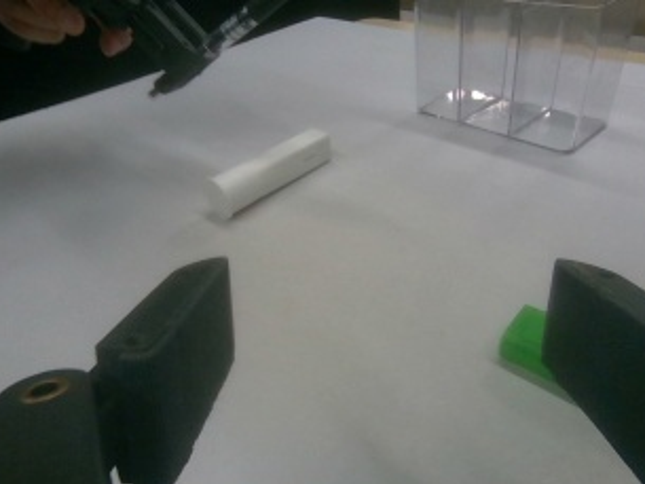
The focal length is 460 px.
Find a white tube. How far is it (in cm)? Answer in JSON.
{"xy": [254, 178], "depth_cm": 27.6}
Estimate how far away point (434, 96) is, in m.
0.342
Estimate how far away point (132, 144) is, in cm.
37.5
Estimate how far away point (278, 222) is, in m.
0.271
